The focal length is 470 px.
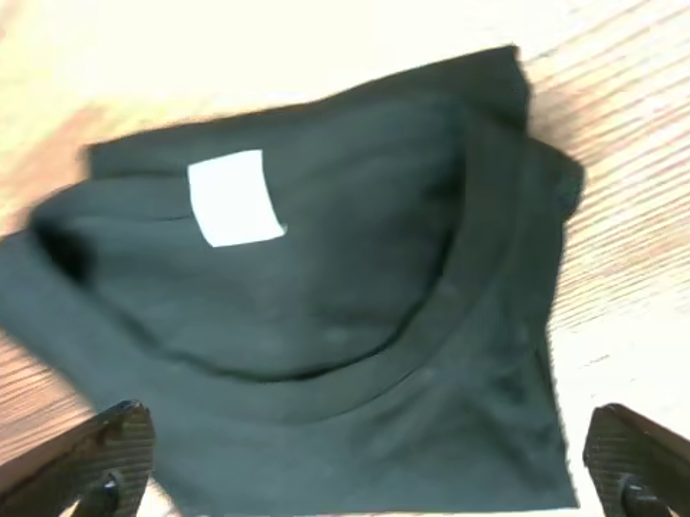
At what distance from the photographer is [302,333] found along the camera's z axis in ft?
0.697

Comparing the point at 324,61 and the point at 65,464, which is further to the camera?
the point at 324,61

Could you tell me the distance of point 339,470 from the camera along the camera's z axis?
232 millimetres

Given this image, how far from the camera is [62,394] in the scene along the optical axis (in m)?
0.295

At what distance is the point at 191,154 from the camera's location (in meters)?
0.204

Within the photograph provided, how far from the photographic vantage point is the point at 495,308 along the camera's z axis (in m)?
0.190

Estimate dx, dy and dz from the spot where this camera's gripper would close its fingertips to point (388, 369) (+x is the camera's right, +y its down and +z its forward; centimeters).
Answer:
(1.5, 1.5, 11.2)

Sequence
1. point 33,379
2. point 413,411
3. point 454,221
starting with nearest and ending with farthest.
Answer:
point 454,221 < point 413,411 < point 33,379

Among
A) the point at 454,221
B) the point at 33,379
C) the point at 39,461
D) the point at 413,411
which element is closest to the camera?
the point at 39,461

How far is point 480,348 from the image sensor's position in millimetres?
197

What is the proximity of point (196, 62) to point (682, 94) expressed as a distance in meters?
0.198

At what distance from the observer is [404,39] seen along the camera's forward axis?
0.605 feet

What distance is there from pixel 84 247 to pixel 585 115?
0.224m

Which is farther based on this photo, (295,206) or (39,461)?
(295,206)

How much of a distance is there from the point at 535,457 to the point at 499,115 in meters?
0.150

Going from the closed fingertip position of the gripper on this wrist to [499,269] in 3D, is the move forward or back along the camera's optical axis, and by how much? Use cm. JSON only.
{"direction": "forward", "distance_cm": 9.1}

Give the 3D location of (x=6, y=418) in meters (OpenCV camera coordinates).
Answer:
(-0.221, 0.105, 0.315)

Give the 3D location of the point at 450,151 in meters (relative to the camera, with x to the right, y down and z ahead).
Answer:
(0.042, -0.042, 0.181)

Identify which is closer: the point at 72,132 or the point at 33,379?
the point at 72,132

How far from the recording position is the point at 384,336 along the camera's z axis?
20.6 cm

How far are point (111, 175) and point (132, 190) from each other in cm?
1.4

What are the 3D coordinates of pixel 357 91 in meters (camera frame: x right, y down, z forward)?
(0.005, -0.070, 0.193)

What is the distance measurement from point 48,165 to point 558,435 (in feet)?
0.913

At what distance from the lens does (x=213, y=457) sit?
0.806 feet

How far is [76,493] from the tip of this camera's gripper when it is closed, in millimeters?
51

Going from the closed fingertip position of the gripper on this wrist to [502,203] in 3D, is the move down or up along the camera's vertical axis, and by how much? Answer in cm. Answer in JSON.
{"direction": "up", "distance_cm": 5.6}

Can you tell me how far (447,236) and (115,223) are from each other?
0.480 ft
